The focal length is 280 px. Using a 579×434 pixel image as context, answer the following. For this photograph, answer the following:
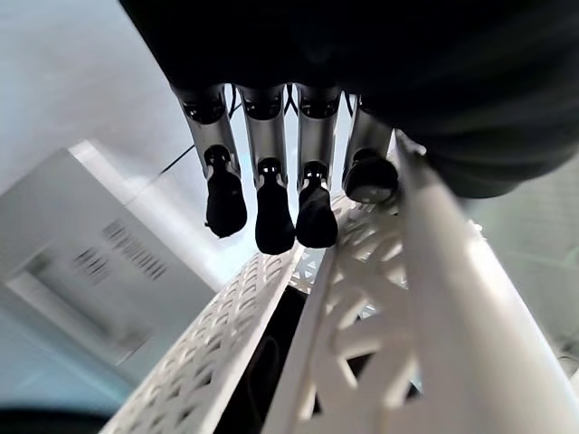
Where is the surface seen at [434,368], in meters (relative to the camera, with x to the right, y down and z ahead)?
(0.024, 0.024, 0.049)

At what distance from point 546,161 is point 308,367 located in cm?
7.0

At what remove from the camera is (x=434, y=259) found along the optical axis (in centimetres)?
6.0

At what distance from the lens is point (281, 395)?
6.5 centimetres

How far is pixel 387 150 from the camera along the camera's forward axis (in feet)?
0.331

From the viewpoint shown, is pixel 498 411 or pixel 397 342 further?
pixel 397 342

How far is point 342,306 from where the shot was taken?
0.078 m

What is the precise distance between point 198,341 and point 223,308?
21 millimetres

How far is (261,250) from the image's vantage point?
11.6cm

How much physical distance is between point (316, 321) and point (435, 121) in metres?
0.056

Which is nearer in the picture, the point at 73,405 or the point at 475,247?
the point at 475,247

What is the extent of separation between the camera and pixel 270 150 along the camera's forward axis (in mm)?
115

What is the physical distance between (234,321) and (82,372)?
246 mm

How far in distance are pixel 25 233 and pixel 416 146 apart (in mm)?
301

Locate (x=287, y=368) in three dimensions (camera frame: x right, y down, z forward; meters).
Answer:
(-0.002, 0.033, 0.070)

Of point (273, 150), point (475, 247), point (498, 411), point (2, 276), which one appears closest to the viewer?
point (498, 411)

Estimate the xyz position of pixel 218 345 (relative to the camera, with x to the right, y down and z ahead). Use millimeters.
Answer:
(-27, 40, 100)

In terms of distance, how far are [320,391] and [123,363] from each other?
0.287m

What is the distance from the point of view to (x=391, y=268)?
0.257 ft

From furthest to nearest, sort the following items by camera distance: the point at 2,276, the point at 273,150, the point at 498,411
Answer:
the point at 2,276
the point at 273,150
the point at 498,411

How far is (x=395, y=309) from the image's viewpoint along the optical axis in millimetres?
68

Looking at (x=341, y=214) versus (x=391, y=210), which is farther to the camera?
(x=341, y=214)

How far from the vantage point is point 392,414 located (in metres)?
0.049
